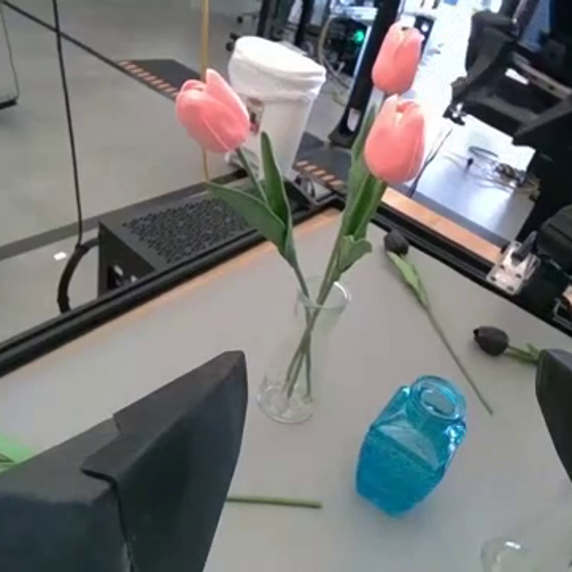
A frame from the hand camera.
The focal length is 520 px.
### If a spotlight crossed the photo starting at the left edge, would it light the blue vase after or before lighting the centre?
after

### Suppose the blue vase and a cup placed at the exact middle of the image trade positions. Which way does the blue vase travel, right or left?
left

### Where would you grab the green leaf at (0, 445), its left or right side, to pull it in toward the middle of the image?
right

### Nudge the green leaf a little leftward in the picture: are the red tulip at (396, 64) and the green leaf then closer together or further apart?
further apart

### A guess about which side of the red tulip at (396, 64) the pink tulip at (213, 113) is on turned out incorrect. Which side was guessed, left or right?
right

### Would the green leaf have a smaller row number than the red tulip at (396, 64) in an image array where row 0 is the top?
no

